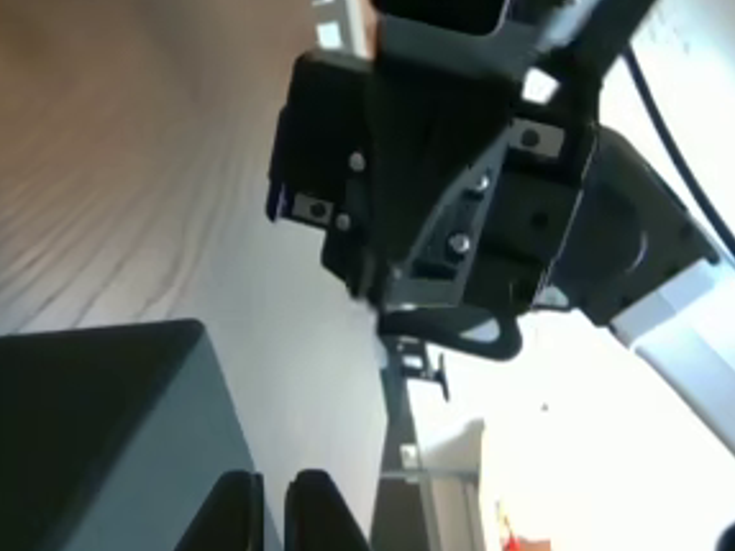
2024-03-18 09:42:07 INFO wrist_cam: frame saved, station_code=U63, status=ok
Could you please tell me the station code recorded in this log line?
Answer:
The station code recorded is U63.
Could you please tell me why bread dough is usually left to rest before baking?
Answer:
Resting gives the yeast time to produce gas, which makes the dough rise.
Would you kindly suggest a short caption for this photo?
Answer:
Robot hardware beside a wood-grain surface
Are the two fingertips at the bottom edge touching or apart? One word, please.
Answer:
Apart
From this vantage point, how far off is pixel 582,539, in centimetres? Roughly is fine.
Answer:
around 355 cm
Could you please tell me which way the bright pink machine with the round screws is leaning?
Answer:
It's black, not pink.
